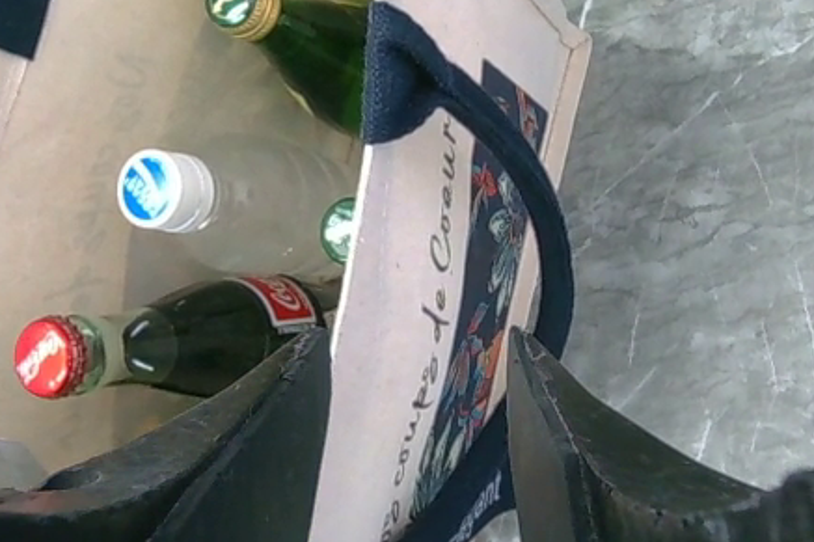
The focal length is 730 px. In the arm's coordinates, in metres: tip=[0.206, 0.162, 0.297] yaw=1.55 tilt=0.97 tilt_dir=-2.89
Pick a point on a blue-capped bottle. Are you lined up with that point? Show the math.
Blue-capped bottle: at (243, 202)
Going straight down, the gripper lands at: (622, 310)
Gap right in the image ≈ -0.128 m
Gap up in the image ≈ 0.047 m
Image right, in the arm's axes = (cos(yaw), sin(yaw)) = (cos(1.55), sin(1.55)) = (0.021, 1.000)
Image up, in the arm's axes = (-sin(yaw), cos(yaw)) = (-1.000, 0.021)
Move = gap right * image right + gap up * image up = -0.128 * (0.021, 1.000) + 0.047 * (-1.000, 0.021) = (-0.050, -0.127) m
Goal = tip + move = (0.206, 0.162) + (-0.050, -0.127) = (0.156, 0.035) m
Distance to move = sqrt((-0.050)^2 + (-0.127)^2) = 0.136 m
Lined up (within 0.02 m)? 0.136 >= 0.02, so no
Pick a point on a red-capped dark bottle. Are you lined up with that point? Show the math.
Red-capped dark bottle: at (209, 332)
Going straight down, the gripper lands at: (622, 310)
Gap right in the image ≈ -0.142 m
Gap up in the image ≈ -0.007 m
Image right, in the arm's axes = (cos(yaw), sin(yaw)) = (cos(1.55), sin(1.55)) = (0.021, 1.000)
Image up, in the arm's axes = (-sin(yaw), cos(yaw)) = (-1.000, 0.021)
Move = gap right * image right + gap up * image up = -0.142 * (0.021, 1.000) + (-0.007) * (-1.000, 0.021) = (0.004, -0.142) m
Goal = tip + move = (0.206, 0.162) + (0.004, -0.142) = (0.210, 0.020) m
Distance to move = sqrt(0.004^2 + (-0.142)^2) = 0.142 m
Lined up (within 0.02 m)? 0.142 >= 0.02, so no
